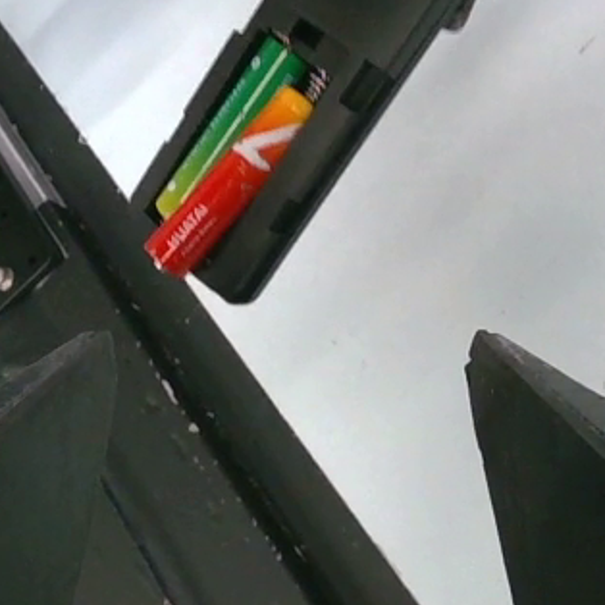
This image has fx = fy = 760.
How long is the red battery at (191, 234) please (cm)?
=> It measures roughly 4 centimetres.
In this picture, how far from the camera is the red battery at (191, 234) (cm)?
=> About 15 centimetres.
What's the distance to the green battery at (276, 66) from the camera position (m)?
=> The camera is 0.15 metres from the green battery at (276, 66).
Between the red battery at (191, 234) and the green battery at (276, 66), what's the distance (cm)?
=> Somewhere around 4 centimetres.
